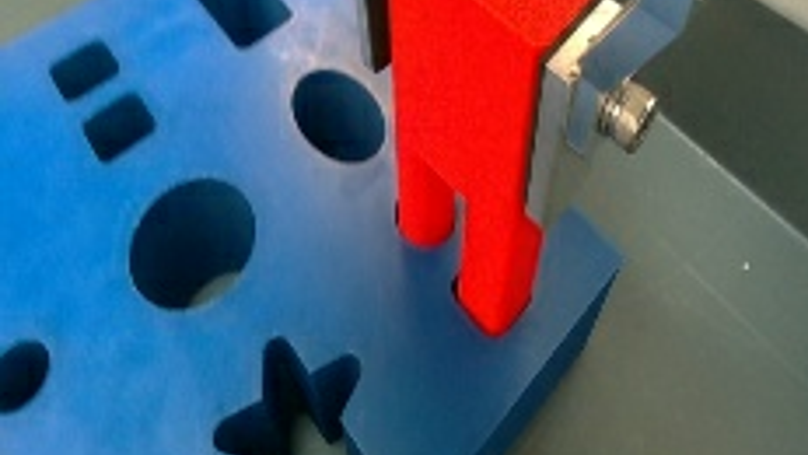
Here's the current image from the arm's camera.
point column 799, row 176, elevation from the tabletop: 0.019m
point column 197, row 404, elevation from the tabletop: 0.050m
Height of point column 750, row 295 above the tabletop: 0.000m
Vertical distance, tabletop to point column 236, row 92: 0.051m
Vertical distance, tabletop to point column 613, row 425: 0.000m
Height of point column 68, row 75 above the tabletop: 0.044m
